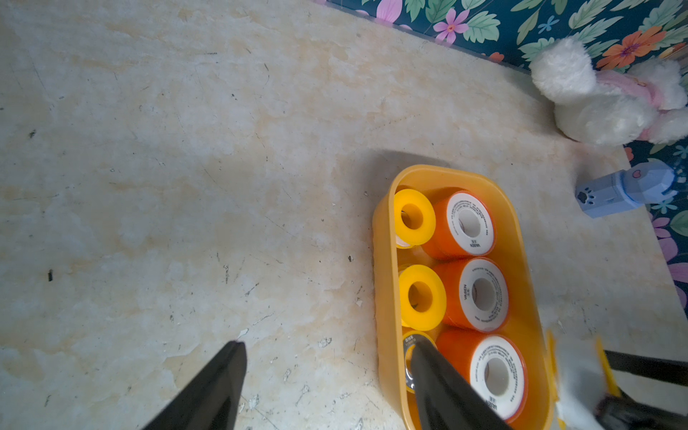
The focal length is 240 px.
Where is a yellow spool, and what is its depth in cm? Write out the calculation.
Location: (414, 232)
Opposite edges: (413, 189), (416, 245)
Apparent span = sqrt((416 - 413)^2 + (245 - 189)^2) = 56 px
Physical span ≈ 5.7 cm
Distance = focal length * physical span / apparent span = 240 * 5.7 / 56 = 24.4 cm
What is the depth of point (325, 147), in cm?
30.5
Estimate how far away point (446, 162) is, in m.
0.357
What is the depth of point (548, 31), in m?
0.451
